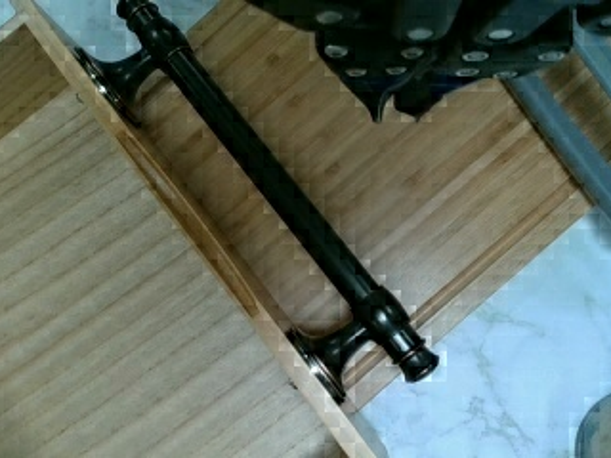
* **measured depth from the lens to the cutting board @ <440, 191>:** 422 millimetres
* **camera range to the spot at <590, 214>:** 417 millimetres
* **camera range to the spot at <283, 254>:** 426 millimetres
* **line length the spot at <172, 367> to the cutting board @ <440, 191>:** 228 millimetres
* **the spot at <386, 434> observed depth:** 411 millimetres
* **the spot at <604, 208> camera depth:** 396 millimetres
